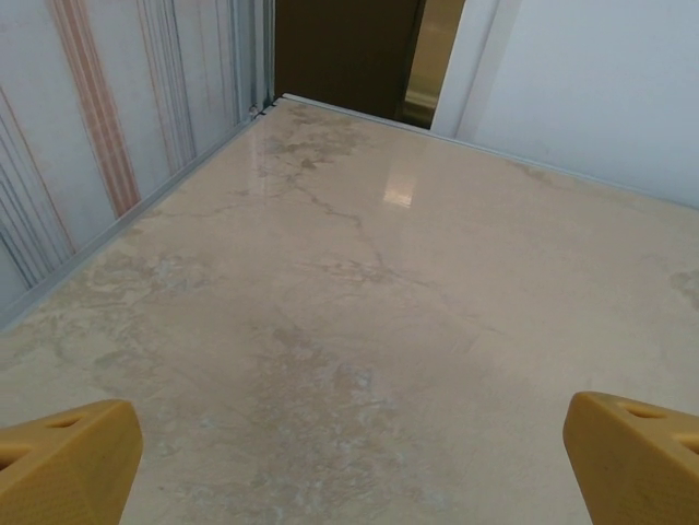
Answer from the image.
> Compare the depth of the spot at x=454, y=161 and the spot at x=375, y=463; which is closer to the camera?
the spot at x=375, y=463
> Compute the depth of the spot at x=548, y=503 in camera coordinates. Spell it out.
twenty-three centimetres
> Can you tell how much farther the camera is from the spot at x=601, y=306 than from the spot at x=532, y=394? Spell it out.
seven centimetres
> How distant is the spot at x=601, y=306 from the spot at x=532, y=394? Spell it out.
twelve centimetres
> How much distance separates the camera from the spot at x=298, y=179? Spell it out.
forty-three centimetres
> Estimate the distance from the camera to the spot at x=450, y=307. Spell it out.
thirty-two centimetres
